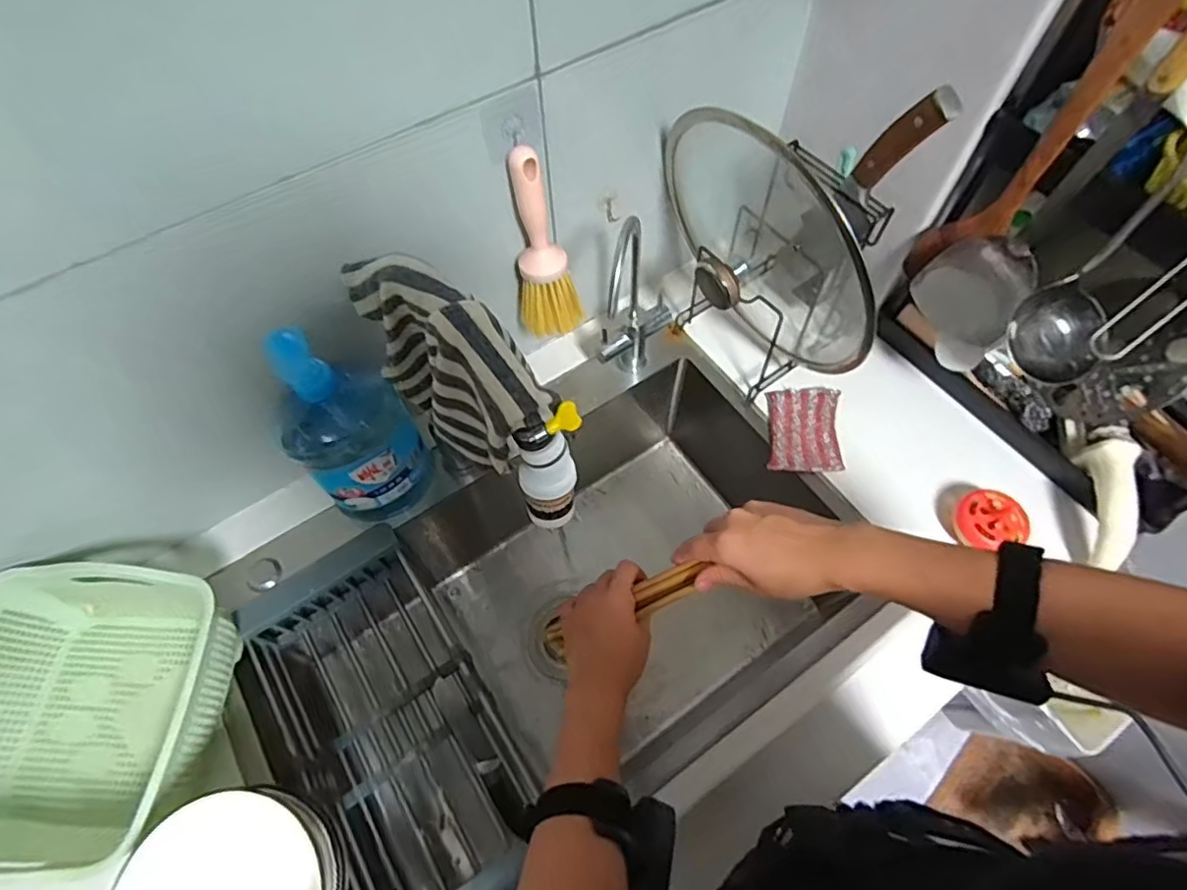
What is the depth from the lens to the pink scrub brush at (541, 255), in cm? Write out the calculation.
Edges: (510, 150), (565, 334)
True span parallel to the image plane ~ 19.8 cm
Span in pixels = sqrt((565 - 510)**2 + (334 - 150)**2) = 192 px
Focal length ~ 600 px
Depth = focal length * true span / span in pixels = 600 * 19.8 / 192 = 61.9 cm
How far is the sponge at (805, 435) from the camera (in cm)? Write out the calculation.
Edges: (804, 387), (804, 473)
True span parallel to the image plane ~ 10.3 cm
Span in pixels = 473 - 387 = 86 px
Depth = focal length * true span / span in pixels = 600 * 10.3 / 86 = 71.9 cm
